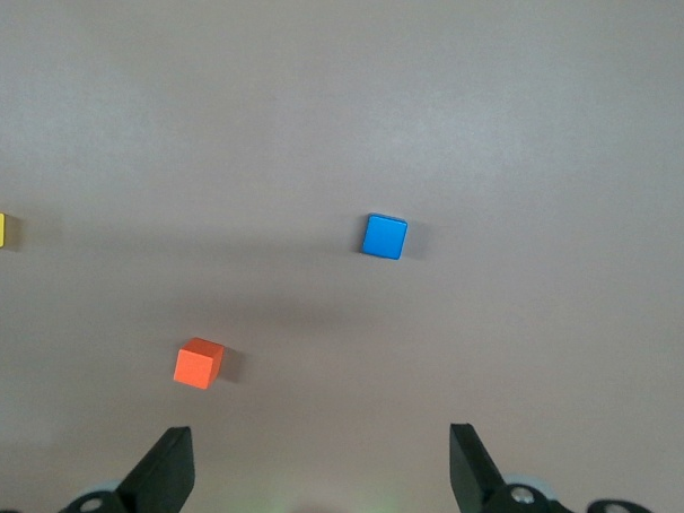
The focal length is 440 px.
The blue block at [386, 232] is located 16 inches from the end effector's fingertips.
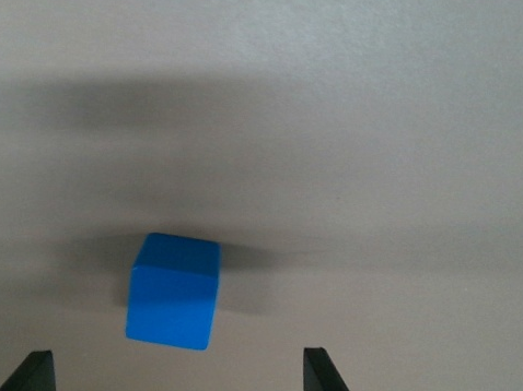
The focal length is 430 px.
The blue block at [174, 286] is located 3 inches from the end effector's fingertips.
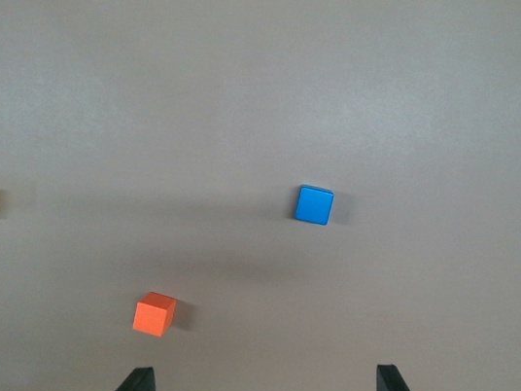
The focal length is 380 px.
The blue block at [313, 209] is located 16 inches from the end effector's fingertips.
